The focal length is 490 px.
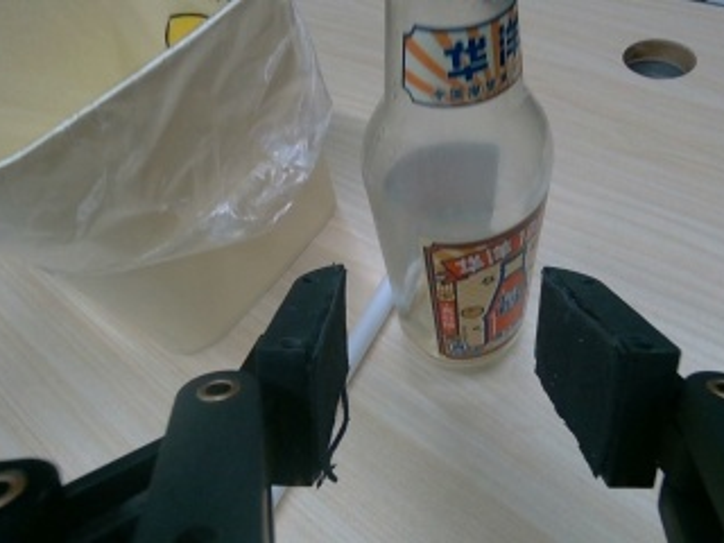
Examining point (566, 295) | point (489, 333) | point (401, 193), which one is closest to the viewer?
point (566, 295)

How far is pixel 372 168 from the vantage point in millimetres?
150

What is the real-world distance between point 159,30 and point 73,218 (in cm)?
18.7

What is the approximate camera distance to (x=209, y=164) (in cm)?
21.0

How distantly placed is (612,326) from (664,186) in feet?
0.84

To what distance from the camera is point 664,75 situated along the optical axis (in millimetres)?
340

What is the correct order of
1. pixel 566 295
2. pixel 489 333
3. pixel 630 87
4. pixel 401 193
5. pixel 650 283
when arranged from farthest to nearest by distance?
pixel 630 87
pixel 650 283
pixel 489 333
pixel 401 193
pixel 566 295

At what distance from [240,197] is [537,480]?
17.9cm

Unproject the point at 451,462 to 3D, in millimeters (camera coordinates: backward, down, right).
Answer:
(-218, 86, 40)

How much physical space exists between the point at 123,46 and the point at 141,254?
0.18m

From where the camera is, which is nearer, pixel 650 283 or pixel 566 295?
pixel 566 295

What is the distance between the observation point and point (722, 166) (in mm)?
279

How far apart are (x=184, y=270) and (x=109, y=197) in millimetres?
56

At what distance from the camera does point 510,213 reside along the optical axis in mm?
145

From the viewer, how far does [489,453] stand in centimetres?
21.7

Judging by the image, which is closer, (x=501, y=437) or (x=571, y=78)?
(x=501, y=437)

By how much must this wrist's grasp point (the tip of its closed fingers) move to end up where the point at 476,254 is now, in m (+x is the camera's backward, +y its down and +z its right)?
(-0.044, -0.012, 0.019)

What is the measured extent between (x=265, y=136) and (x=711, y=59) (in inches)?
12.85

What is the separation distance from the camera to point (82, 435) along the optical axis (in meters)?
0.26

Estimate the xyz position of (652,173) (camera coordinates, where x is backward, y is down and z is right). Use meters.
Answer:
(-0.286, -0.060, 0.178)

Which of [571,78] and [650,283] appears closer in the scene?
[650,283]

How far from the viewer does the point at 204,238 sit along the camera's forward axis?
217mm

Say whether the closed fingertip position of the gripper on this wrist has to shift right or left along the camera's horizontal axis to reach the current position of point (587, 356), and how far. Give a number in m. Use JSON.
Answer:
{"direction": "right", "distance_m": 0.019}

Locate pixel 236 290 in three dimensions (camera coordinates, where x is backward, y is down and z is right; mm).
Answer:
(-267, 10, -66)

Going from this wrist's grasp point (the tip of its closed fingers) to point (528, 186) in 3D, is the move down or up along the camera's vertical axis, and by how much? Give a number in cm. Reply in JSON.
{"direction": "up", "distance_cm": 3.2}

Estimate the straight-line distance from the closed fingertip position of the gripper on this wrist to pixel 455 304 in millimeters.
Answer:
72

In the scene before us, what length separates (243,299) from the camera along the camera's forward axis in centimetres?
27.5
